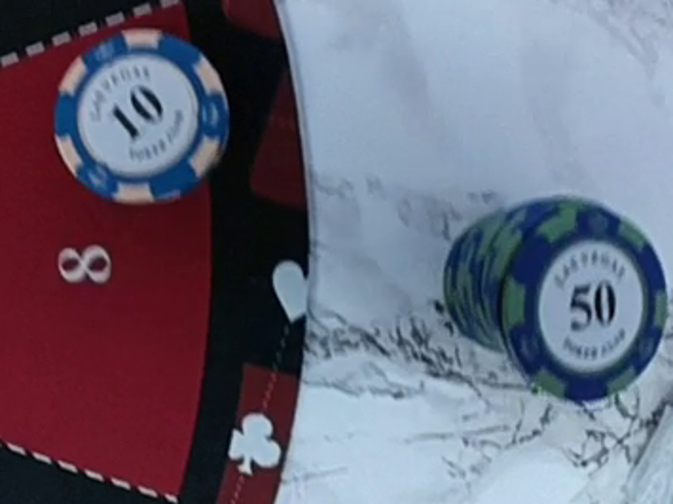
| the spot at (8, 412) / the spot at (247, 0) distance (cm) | 12.8 |
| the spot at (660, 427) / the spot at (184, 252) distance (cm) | 15.3 |
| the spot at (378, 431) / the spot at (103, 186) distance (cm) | 9.8 |
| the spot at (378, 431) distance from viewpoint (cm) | 17.6 |
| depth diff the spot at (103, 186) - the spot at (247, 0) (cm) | -2.3 |
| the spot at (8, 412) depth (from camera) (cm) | 15.7 |
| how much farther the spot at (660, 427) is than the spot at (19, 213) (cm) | 2.8 |
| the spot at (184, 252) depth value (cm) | 16.4 |
